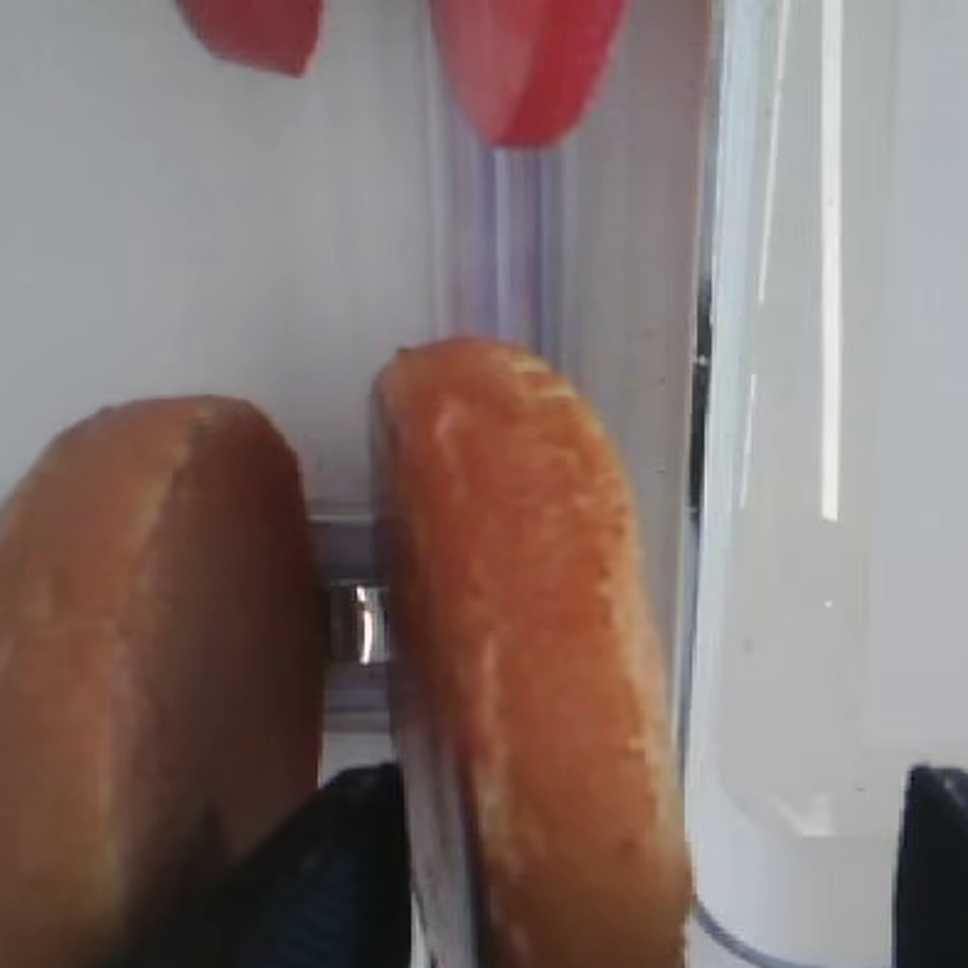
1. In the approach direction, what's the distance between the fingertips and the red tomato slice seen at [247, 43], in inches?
Something like 0.8 in.
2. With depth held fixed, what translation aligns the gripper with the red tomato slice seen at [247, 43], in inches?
The offset is 1.5 in to the left and 2.8 in up.
